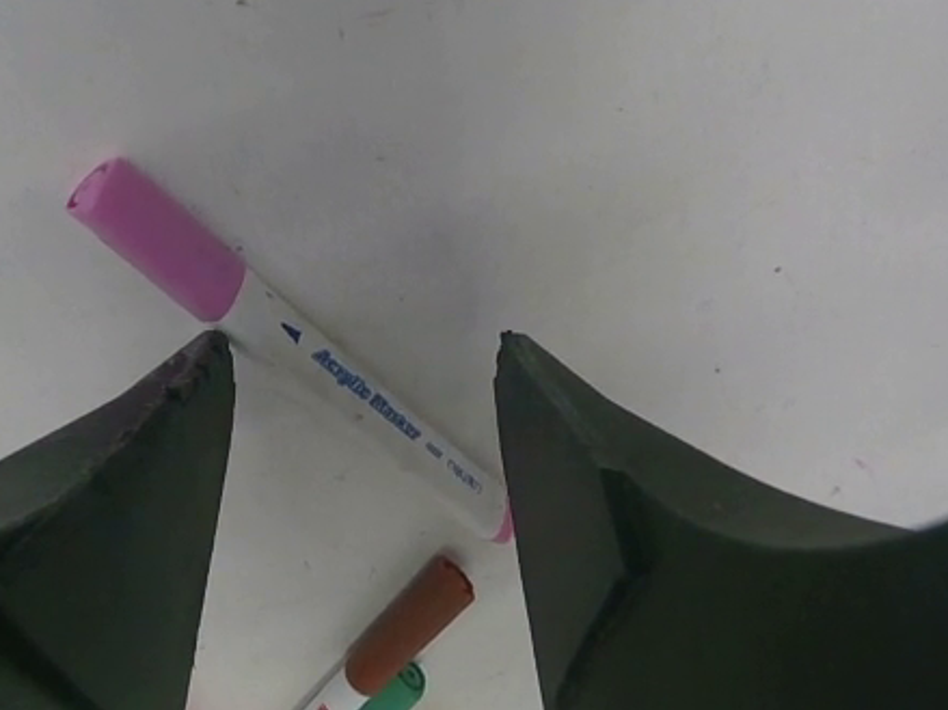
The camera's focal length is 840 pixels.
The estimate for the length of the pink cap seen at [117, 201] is 1.2 in.
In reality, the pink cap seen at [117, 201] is 0.5 in wide.
